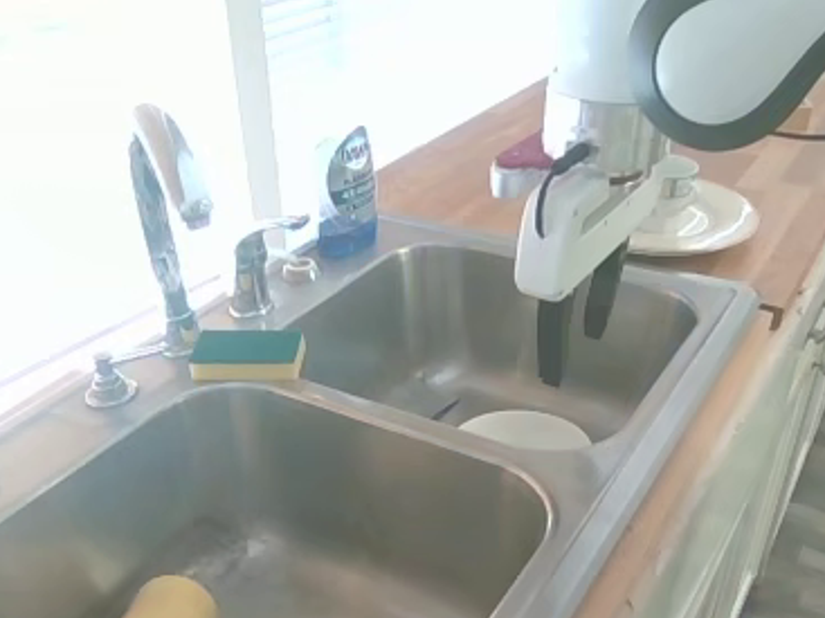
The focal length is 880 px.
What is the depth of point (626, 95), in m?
0.581
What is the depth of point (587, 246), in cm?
63.1
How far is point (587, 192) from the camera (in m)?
0.599
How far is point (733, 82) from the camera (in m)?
0.463
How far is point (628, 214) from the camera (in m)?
0.688
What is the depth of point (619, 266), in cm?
73.4
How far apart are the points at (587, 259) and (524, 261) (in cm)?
5.9
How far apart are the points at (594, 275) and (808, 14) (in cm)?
31.6
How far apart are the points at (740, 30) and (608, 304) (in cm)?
31.6
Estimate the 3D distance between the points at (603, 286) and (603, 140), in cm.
16.9
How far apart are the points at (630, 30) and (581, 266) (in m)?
0.158
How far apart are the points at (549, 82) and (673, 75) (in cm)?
15.2
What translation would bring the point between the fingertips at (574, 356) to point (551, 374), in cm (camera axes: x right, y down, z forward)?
-2.5, 1.6, -3.8
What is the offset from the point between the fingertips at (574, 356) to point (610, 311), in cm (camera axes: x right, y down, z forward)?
3.2, -3.9, 0.9
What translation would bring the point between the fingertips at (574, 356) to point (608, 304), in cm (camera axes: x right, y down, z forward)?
3.0, -4.4, 0.5
